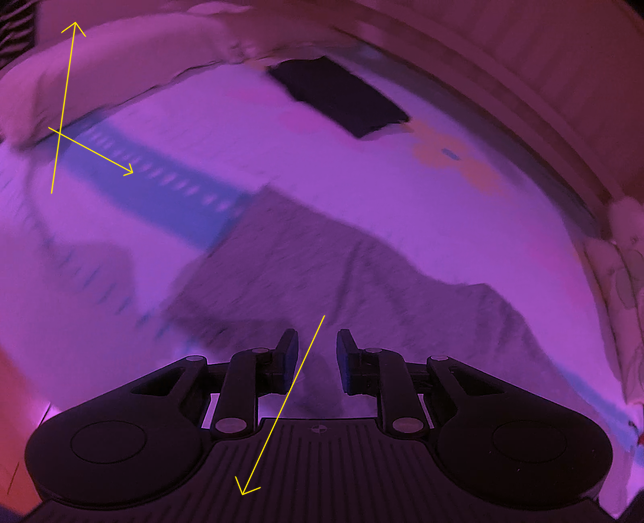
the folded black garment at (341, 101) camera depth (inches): 19.9
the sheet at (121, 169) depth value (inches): 11.4
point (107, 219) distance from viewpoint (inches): 9.9
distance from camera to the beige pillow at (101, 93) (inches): 11.5
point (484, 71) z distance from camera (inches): 33.5
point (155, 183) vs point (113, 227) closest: point (113, 227)
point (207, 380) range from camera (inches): 3.4
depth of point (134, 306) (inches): 8.6
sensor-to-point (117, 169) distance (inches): 11.3
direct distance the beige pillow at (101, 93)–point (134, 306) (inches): 13.3
